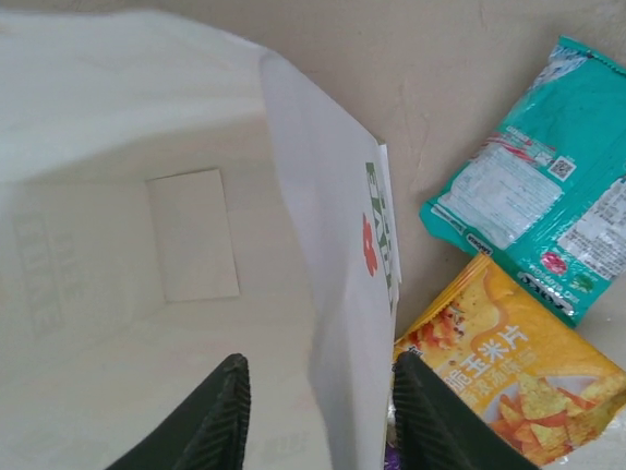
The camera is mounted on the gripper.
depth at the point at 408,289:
33.3 cm
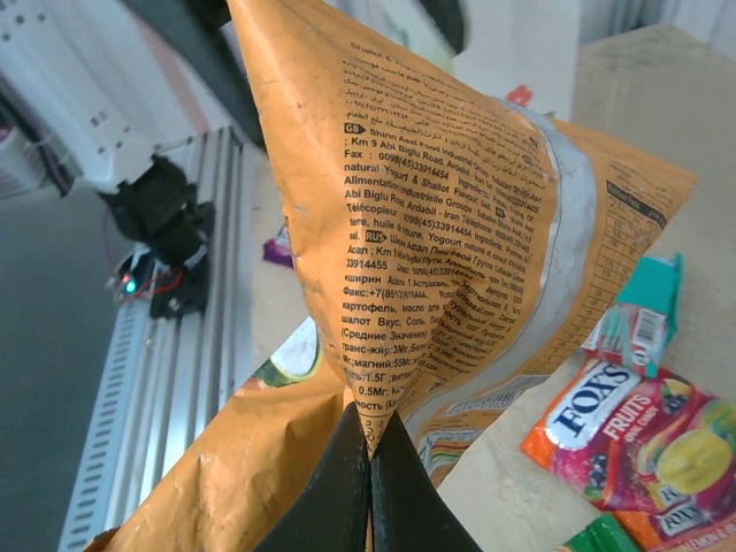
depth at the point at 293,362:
11.7 cm
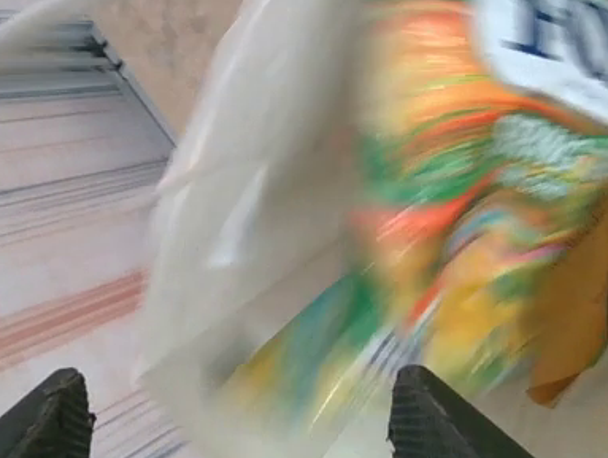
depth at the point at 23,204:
47.6 cm
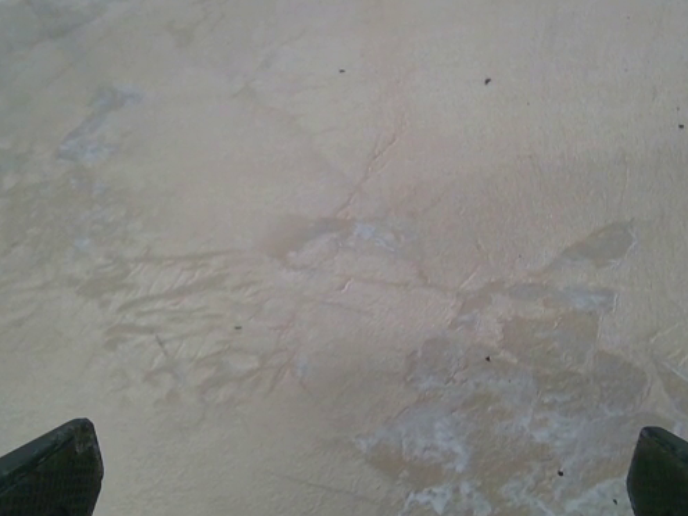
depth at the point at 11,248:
23.0 cm
